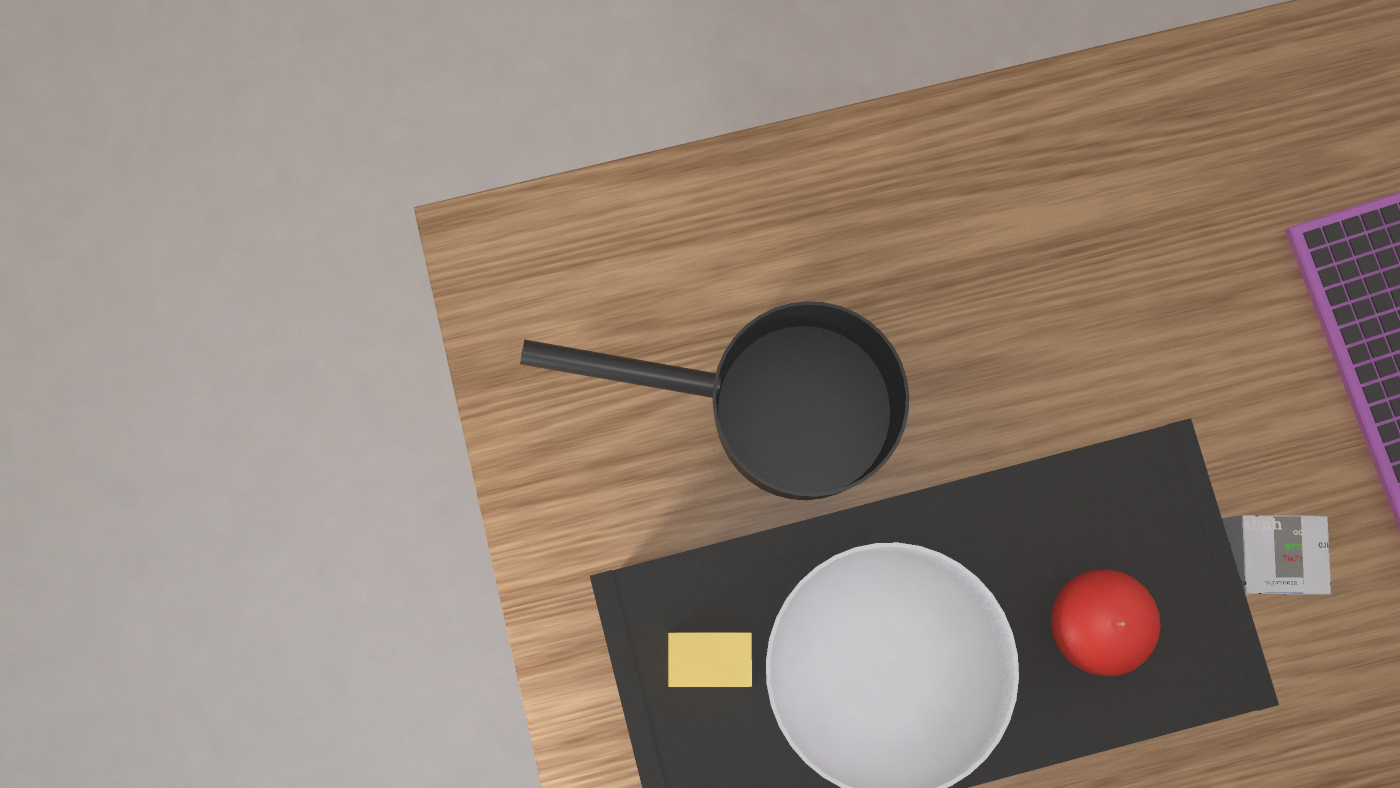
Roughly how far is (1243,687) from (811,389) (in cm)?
46.2

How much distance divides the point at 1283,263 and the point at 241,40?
1.43 meters

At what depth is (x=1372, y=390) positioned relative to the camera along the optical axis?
134.4 cm

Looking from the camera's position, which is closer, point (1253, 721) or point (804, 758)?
point (804, 758)

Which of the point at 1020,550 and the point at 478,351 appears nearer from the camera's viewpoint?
the point at 1020,550

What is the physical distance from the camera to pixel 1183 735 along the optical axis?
1.32 m

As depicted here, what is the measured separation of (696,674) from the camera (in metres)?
1.07

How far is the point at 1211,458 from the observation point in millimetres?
1354

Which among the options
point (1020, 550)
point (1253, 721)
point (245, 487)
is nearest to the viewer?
point (1020, 550)

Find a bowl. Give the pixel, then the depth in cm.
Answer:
(892, 669), 108.5 cm

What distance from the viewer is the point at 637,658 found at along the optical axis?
3.580ft

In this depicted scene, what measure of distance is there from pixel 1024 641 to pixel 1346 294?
0.53 metres

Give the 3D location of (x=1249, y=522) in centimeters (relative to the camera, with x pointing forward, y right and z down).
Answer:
(115.5, 43.2, 10.1)

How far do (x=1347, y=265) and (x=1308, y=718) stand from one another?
0.42m

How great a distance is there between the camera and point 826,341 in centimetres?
136.7

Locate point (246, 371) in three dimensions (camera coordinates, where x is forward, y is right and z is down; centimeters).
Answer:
(200.3, -61.8, -3.1)

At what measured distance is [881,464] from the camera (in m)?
1.26

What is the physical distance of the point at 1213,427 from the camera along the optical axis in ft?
4.46
